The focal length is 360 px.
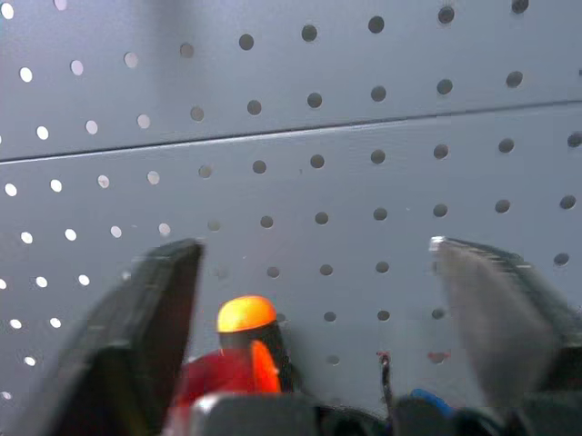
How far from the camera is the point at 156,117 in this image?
151mm

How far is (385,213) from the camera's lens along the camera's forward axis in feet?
0.494

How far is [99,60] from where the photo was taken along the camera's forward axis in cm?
14.7

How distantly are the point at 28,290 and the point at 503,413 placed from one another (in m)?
0.210

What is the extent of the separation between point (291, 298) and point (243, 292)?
0.023 meters

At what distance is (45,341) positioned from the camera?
18.8cm

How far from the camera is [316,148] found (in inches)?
5.77

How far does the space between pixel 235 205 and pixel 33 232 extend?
0.104 meters

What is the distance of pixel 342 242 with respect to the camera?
156 mm

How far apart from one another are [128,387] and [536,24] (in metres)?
0.165

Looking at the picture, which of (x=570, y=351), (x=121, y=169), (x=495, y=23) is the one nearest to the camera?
(x=570, y=351)

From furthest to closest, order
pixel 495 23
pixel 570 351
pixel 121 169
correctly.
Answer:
pixel 121 169 → pixel 495 23 → pixel 570 351

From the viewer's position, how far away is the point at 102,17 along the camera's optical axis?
0.142m

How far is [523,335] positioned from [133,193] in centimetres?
15.3

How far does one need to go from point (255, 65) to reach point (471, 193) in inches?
3.98

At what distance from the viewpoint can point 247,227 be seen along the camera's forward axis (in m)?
0.160

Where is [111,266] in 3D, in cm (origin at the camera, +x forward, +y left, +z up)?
(17.2, 8.6, -2.2)

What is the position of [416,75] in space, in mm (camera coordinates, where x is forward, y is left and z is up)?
(134, -48, 55)

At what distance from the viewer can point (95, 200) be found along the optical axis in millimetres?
164

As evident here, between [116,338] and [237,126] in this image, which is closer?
[116,338]

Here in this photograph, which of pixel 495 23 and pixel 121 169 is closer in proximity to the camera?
pixel 495 23

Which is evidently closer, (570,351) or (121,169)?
(570,351)

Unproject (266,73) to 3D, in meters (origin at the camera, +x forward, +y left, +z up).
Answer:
(0.140, 0.009, 0.059)
